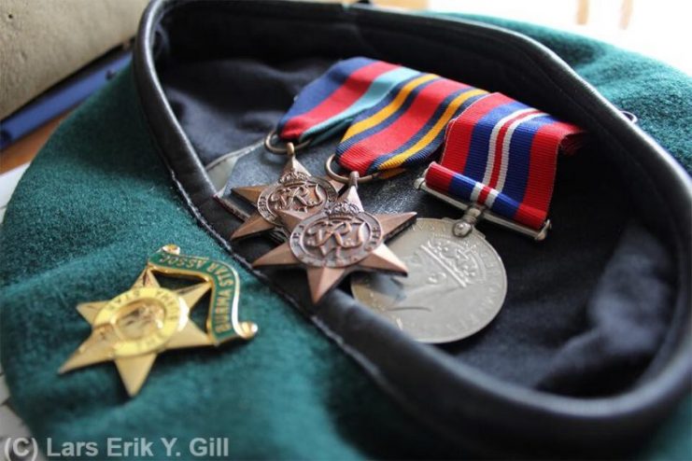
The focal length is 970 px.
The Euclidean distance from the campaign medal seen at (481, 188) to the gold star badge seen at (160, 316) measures 8.1 cm.
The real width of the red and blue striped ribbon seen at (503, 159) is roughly 3.0 cm.
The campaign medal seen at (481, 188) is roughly 3.3 cm across.
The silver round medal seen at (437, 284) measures 3.4 cm across.
